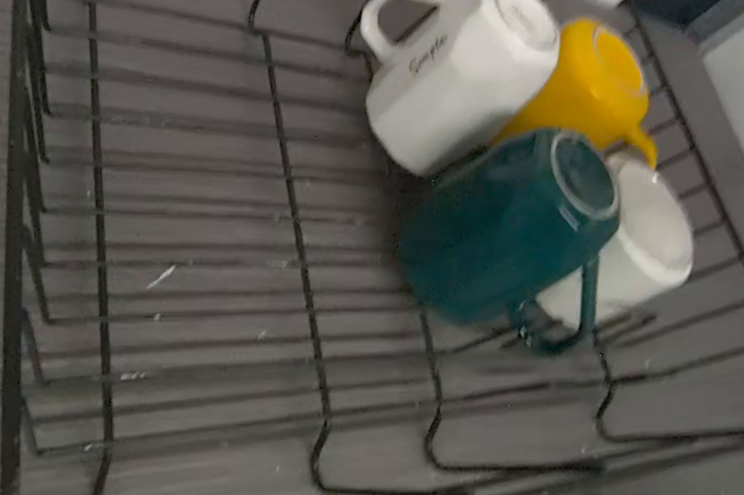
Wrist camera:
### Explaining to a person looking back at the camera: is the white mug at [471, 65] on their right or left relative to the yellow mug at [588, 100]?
right

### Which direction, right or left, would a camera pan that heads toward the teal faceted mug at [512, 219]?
right

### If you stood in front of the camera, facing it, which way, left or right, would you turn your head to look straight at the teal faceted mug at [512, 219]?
left

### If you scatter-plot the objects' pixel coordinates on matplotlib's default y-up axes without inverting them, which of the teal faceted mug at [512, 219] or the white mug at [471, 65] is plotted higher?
the teal faceted mug

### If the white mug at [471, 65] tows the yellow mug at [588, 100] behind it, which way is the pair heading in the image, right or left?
left

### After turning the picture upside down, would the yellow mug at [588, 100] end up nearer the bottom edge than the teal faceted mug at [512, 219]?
yes

